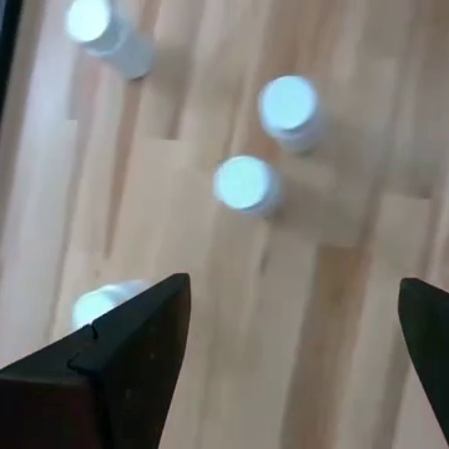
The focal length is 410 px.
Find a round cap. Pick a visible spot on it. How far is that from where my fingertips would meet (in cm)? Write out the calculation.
Where the fingertips would meet: at (302, 299), depth ≈ 11.0 cm
Round cap: at (288, 97), depth ≈ 26.4 cm
Forward = object depth − fingertip depth = 26.4 − 11.0 = 15.4 cm
Right of the fingertips ≈ 0.6 cm
Down from the fingertips ≈ -10.4 cm
Distance = √(forward² + right² + down²) = √(15.4² + 0.6² + (-10.4)²) = 18.6 cm
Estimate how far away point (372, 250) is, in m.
0.317
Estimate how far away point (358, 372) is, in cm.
31.6
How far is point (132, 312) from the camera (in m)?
0.080
